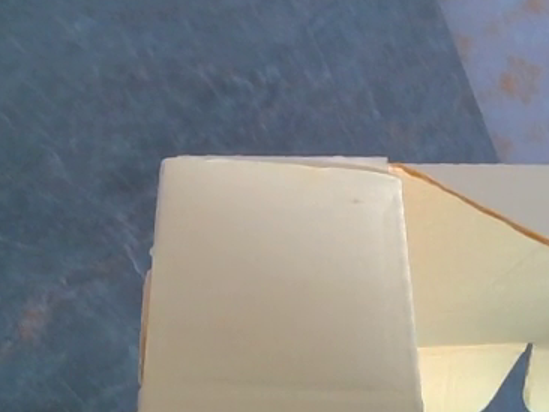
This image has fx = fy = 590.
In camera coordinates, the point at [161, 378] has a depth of 8 cm.
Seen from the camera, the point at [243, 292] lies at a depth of 9 cm.
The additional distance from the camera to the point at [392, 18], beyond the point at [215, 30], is 19 cm.
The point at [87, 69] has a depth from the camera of 32 cm.
